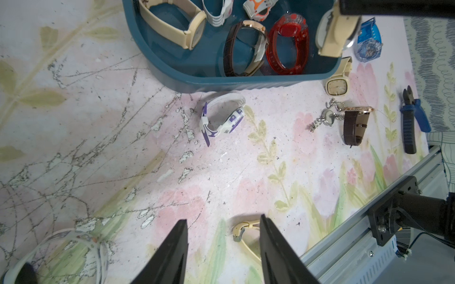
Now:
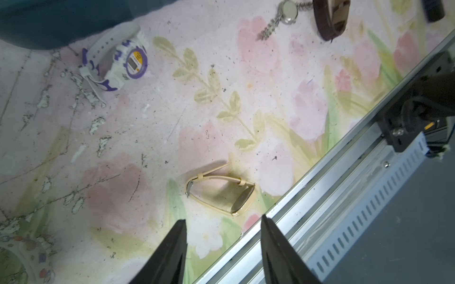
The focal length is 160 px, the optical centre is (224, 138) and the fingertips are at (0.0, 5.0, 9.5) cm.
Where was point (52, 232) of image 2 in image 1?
[118, 240]
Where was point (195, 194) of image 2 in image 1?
[241, 239]
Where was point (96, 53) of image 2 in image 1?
[210, 107]
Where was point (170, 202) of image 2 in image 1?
[216, 239]
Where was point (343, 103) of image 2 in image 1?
[349, 194]
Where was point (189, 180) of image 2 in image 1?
[242, 226]
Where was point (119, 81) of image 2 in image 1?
[219, 132]
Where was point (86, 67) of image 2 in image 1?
[206, 117]
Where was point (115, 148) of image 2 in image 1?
[192, 179]
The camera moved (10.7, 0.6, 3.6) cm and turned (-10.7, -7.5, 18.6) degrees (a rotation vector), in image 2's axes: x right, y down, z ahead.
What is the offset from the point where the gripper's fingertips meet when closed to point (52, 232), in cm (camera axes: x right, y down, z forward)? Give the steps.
Same point in image 1: (118, 240)
Lens distortion: small
Without the rotation = (118, 240) rotated by (10.7, 7.5, -18.6) degrees = (181, 218)
Parallax in x = 181 - 52 = 129 px
Pixels from centre = 181 - 224 = -43 px
Depth = (focal length * move right - pixels from centre * move ahead) / parallax = (160 * 10.7 - (-43) * 3.6) / 129 = (1712 - (-154.8)) / 129 = 1866.8 / 129 = 14.5 cm
Right of the camera: about -15.6 cm
Down from the camera: about 8.1 cm
From the fingertips = (right, down, depth) - fingertips = (-15.6, 8.1, 14.5) - (0.0, 5.0, 9.5) = (-15.6, 3.1, 5.0) cm
Between the fingers? no
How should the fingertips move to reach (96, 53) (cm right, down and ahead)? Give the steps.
Same point in image 1: (210, 107)
Lens distortion: small
Without the rotation = (210, 107) rotated by (10.7, 7.5, -18.6) degrees = (216, 78)
Parallax in x = 216 - 96 = 120 px
Pixels from centre = 216 - 224 = -8 px
Depth = (focal length * move right - pixels from centre * move ahead) / parallax = (160 * 10.7 - (-8) * 3.6) / 120 = (1712 - (-28.8)) / 120 = 1740.8 / 120 = 14.5 cm
Right of the camera: about -11.7 cm
Down from the camera: about -7.2 cm
From the fingertips = (right, down, depth) - fingertips = (-11.7, -7.2, 14.5) - (0.0, 5.0, 9.5) = (-11.7, -12.2, 5.0) cm
Between the fingers? no
